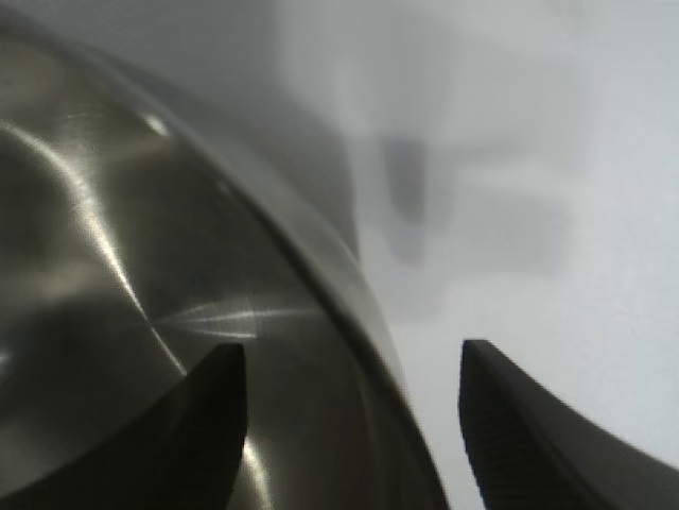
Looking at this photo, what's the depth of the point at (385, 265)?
6.3 inches
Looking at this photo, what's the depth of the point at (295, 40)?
5.8 inches
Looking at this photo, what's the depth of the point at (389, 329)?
6.5 inches
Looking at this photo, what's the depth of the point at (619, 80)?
5.4 inches
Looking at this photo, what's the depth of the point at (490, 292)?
6.2 inches
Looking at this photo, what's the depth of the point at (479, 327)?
6.3 inches
